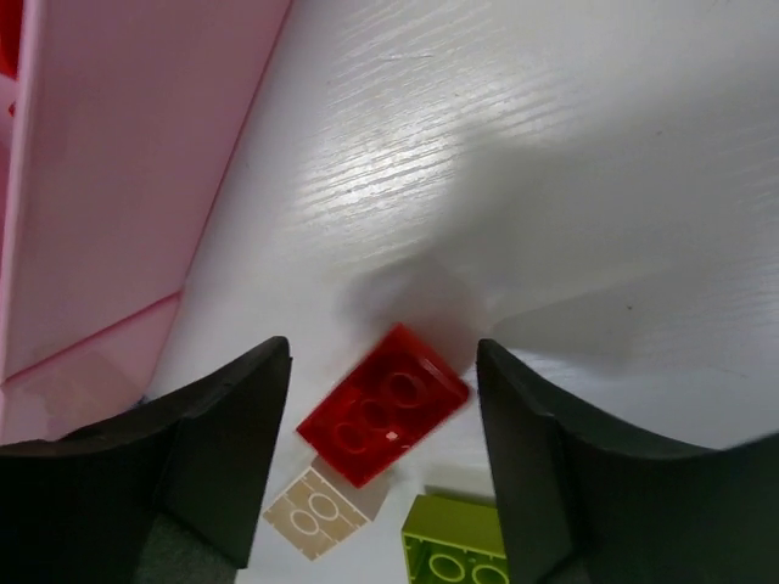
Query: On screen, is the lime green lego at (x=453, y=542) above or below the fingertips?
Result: In the photo, the lime green lego at (x=453, y=542) is below the fingertips.
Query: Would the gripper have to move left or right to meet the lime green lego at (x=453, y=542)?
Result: Right, no doubt.
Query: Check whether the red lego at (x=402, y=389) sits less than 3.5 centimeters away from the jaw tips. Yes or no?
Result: Yes.
